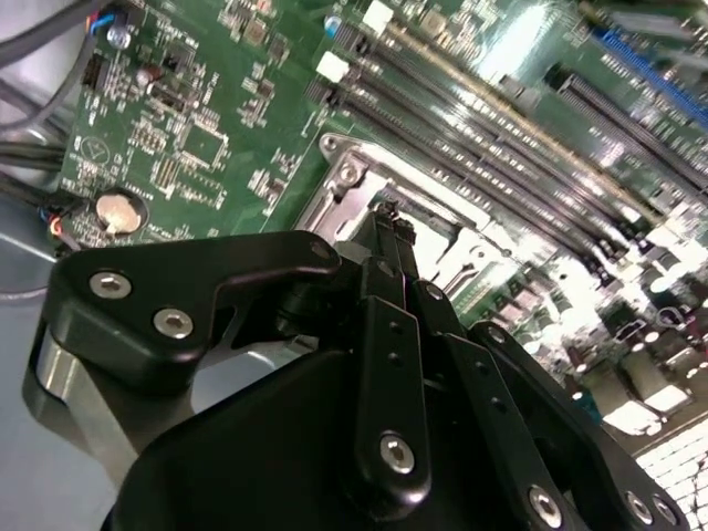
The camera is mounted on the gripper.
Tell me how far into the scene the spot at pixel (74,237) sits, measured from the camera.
I'd estimate 201 mm.

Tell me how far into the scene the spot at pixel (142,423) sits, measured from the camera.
I'd estimate 66 mm.

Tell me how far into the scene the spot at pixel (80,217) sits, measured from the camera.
I'd estimate 206 mm.

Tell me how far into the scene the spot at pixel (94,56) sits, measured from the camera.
I'd estimate 162 mm.

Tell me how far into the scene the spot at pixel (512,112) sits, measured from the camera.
I'd estimate 167 mm.

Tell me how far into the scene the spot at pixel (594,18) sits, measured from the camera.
I'd estimate 143 mm.

